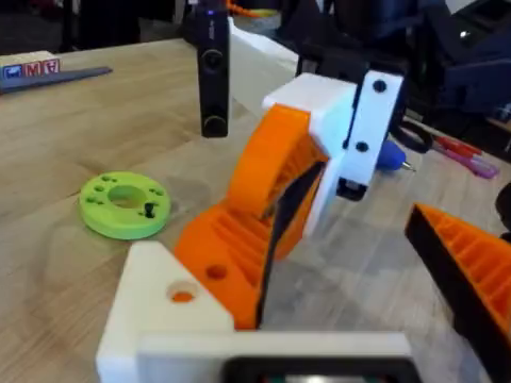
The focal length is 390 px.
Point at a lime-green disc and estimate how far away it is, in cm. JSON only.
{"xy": [124, 200], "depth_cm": 40.7}
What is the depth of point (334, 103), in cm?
18.9
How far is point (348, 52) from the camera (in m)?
0.221
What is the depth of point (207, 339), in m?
0.090
